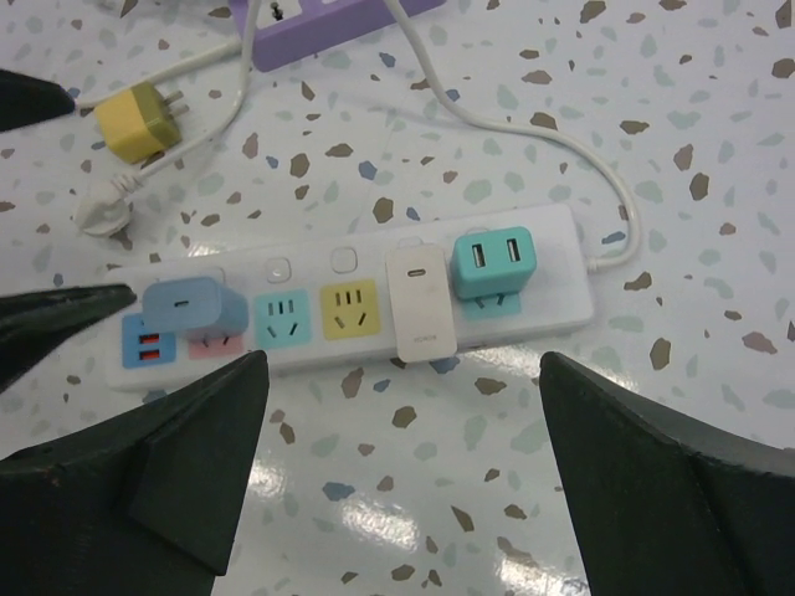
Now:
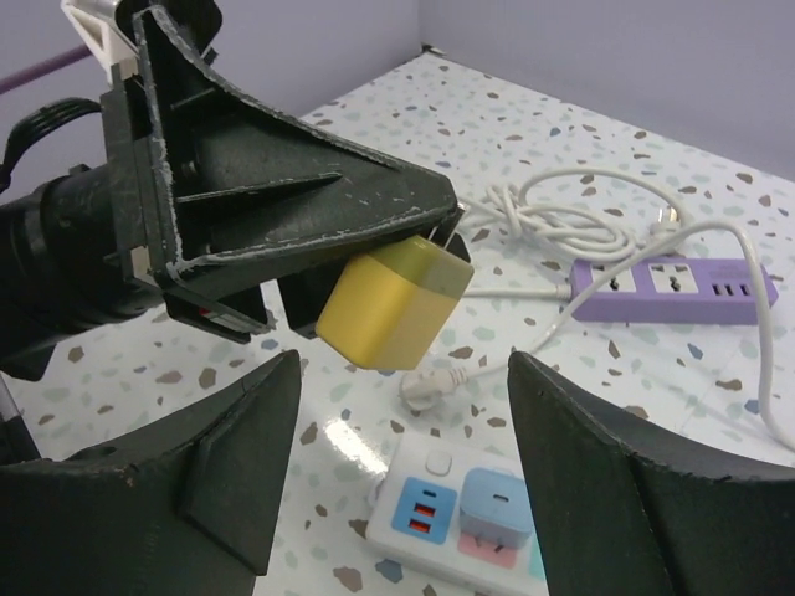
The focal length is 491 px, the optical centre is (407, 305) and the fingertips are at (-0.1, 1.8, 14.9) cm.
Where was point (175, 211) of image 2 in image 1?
out of view
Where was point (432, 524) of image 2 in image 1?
[160, 348]
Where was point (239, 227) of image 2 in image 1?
out of view
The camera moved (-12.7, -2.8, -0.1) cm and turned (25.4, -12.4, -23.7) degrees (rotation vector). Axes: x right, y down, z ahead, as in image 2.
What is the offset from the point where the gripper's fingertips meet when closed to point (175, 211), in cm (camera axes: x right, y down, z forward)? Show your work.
Same point in image 1: out of view, so can't triangulate
Depth by eye ≈ 13.6 cm
Right of the camera = (x − centre x) × depth / focal length = (175 − 407) × 13.6 / 491 = -6.4 cm
Down from the camera = (y − centre y) × depth / focal length = (211 − 305) × 13.6 / 491 = -2.6 cm
From the fingertips = (right, down, depth) − fingertips = (-6.4, -2.6, 13.6) − (-0.1, 1.8, 14.9) = (-6.3, -4.4, -1.3) cm
Is that point where the fingertips would close? no
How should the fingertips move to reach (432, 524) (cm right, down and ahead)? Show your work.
Same point in image 1: (160, 348)
Lens distortion: small
With the camera's turn undone = (160, 348) rotated by (-25.4, 12.4, 23.7) degrees = (222, 481)
Disparity in x = 222 − 432 = -210 px
Pixels from centre = 222 − 407 = -185 px
Depth = (focal length × move right − pixels from centre × move ahead) / disparity = (491 × (-12.7) − (-185) × (-0.1)) / (-210) = (-6235.7 − 18.5) / (-210) = -6254.2 / (-210) = 29.8 cm
Right of the camera = (x − centre x) × depth / focal length = (432 − 407) × 29.8 / 491 = 1.5 cm
Down from the camera = (y − centre y) × depth / focal length = (524 − 305) × 29.8 / 491 = 13.3 cm
From the fingertips = (right, down, depth) − fingertips = (1.5, 13.3, 29.8) − (-0.1, 1.8, 14.9) = (1.6, 11.5, 14.9) cm
Is that point where the fingertips would close? no
